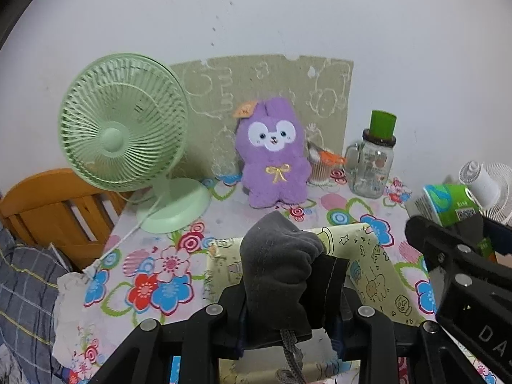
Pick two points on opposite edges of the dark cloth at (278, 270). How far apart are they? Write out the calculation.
Physical size: about 2.9 cm
Edge pixels: (242, 264), (309, 276)
Size in the image = sqrt((309 - 242)^2 + (276 - 264)^2) = 68 px
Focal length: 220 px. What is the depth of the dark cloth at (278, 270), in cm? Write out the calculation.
Depth = focal length * physical size / size in the image = 220 * 2.9 / 68 = 9.4 cm
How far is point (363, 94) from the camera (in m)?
0.459
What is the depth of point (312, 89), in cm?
43.9
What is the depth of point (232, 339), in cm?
6.6
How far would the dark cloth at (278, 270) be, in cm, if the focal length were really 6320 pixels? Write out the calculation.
Depth = focal length * physical size / size in the image = 6320 * 2.9 / 68 = 269.5 cm
